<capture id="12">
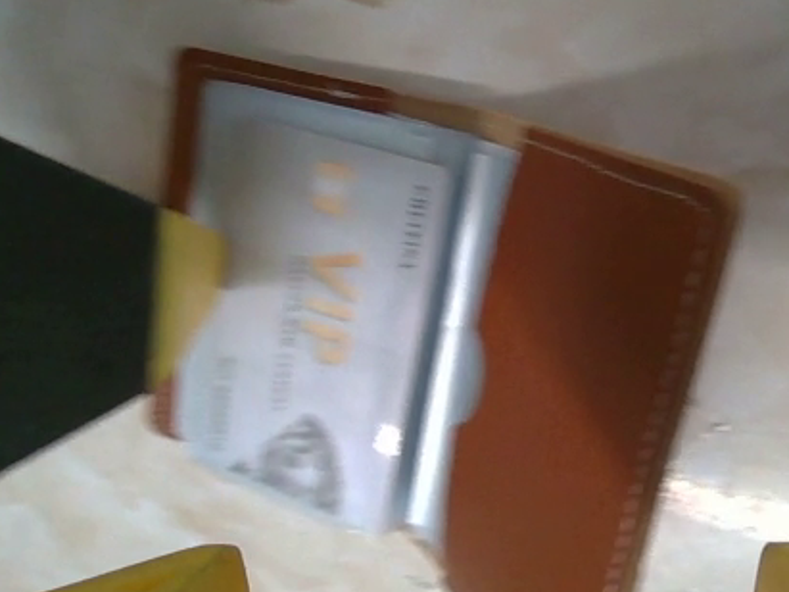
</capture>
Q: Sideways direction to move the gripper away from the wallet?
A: left
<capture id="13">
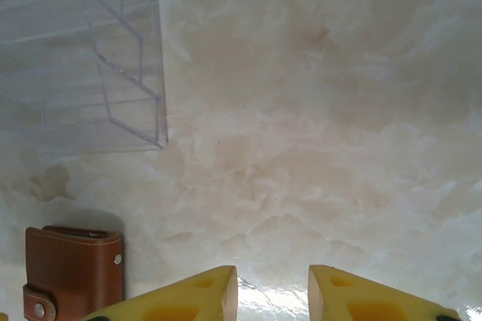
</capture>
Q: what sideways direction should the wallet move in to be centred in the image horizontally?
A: right
